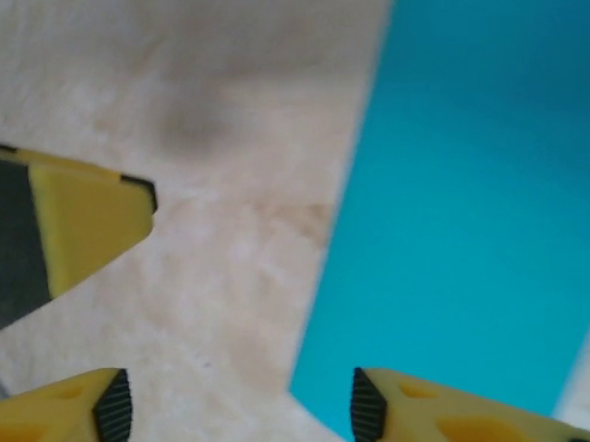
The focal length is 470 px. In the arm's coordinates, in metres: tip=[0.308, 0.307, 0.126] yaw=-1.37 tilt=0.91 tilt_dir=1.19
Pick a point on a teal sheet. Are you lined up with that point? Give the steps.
Teal sheet: at (475, 246)
Spot straight below the gripper: (466, 308)
Offset right in the picture: about 0.003 m
Offset up in the picture: about 0.023 m
Picture right, in the arm's axes = (cos(yaw), sin(yaw)) = (cos(-1.37), sin(-1.37)) = (0.199, -0.980)
Picture up, in the arm's axes = (-sin(yaw), cos(yaw)) = (0.980, 0.199)
Move = offset right * picture right + offset up * picture up = 0.003 * (0.199, -0.980) + 0.023 * (0.980, 0.199) = (0.023, 0.002) m
New position = tip + move = (0.308, 0.307) + (0.023, 0.002) = (0.331, 0.309) m
Length of the move = sqrt(0.023^2 + 0.002^2) = 0.023 m
Lined up (within 0.02 m)? 0.023 >= 0.02, so no
